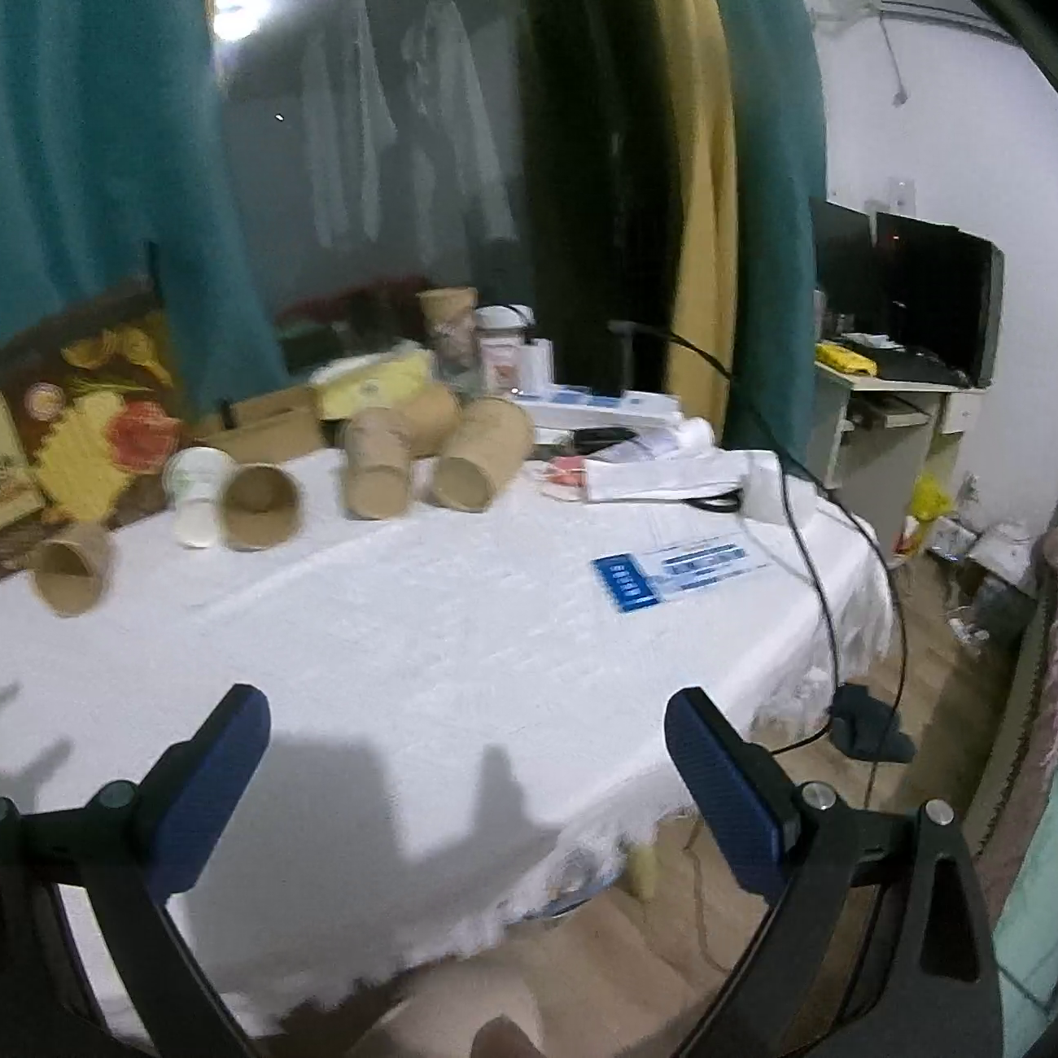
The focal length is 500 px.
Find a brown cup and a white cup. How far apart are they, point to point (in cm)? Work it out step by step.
Brown cup: pixel (490, 446), depth: about 37.8 cm
White cup: pixel (196, 475), depth: about 40.4 cm
Gap in the image plane: about 26.3 cm
Depth gap = 40.4 - 37.8 = 2.6 cm
Total distance = sqrt(gap in the image plane^2 + depth gap^2) = sqrt(26.3^2 + 2.6^2) = 26.4 cm
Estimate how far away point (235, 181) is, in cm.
40.9
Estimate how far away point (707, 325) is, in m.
0.771
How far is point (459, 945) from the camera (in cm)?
20.0
